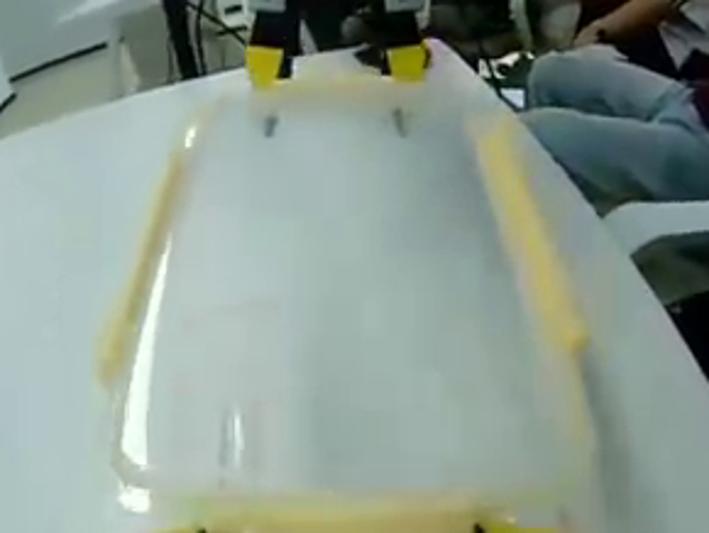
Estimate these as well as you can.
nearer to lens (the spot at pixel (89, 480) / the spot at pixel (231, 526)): the spot at pixel (231, 526)
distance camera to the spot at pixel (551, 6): 61.4 inches
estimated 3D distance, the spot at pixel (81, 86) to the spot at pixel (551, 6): 129.8 inches
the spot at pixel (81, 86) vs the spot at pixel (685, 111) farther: the spot at pixel (81, 86)
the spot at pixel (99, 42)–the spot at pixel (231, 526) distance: 198.2 inches
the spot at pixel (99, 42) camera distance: 158.4 inches
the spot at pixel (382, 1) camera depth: 9.9 inches
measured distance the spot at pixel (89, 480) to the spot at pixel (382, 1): 11.8 inches
